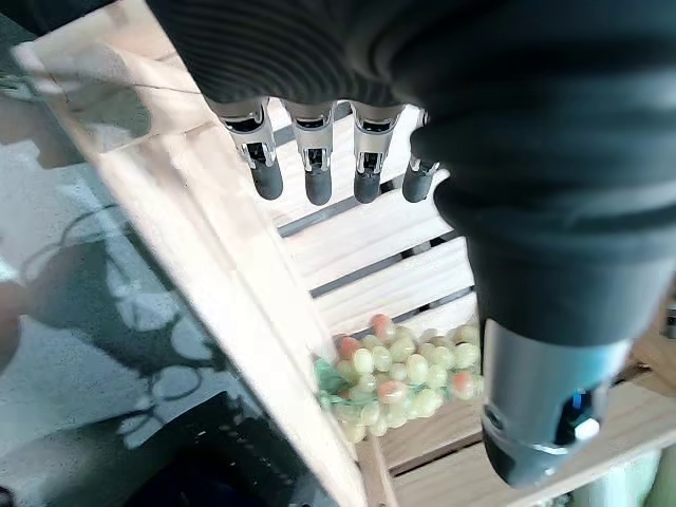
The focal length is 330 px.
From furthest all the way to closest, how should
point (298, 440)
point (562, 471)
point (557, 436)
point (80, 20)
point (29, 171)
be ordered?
point (29, 171) → point (562, 471) → point (298, 440) → point (80, 20) → point (557, 436)

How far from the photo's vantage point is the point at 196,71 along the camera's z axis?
0.077 m

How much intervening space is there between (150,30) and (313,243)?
0.199 metres

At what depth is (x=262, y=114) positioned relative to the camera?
4.50 inches

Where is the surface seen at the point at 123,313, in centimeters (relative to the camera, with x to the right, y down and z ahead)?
(-37.3, 6.7, 56.5)

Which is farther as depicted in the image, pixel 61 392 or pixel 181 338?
pixel 181 338

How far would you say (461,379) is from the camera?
1.101ft

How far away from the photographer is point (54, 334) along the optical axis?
50.8cm

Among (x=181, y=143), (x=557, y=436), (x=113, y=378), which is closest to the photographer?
(x=557, y=436)

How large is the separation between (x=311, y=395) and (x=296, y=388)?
1.21 inches

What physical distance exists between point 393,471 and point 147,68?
41.7cm

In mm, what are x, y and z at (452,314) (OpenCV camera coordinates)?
(116, 44, 357)

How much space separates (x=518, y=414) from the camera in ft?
0.234

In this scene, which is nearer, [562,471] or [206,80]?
[206,80]

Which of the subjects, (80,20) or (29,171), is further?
(29,171)

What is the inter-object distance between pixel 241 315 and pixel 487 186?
0.541 feet

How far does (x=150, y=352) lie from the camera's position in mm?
603

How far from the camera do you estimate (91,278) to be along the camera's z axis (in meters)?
0.529

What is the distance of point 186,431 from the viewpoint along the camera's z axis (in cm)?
67.1

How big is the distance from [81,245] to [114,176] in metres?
0.492

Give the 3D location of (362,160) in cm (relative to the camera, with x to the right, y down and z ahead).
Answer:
(0.8, -5.2, 15.1)

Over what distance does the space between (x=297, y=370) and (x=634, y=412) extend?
1.187 ft

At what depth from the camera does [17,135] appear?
448mm
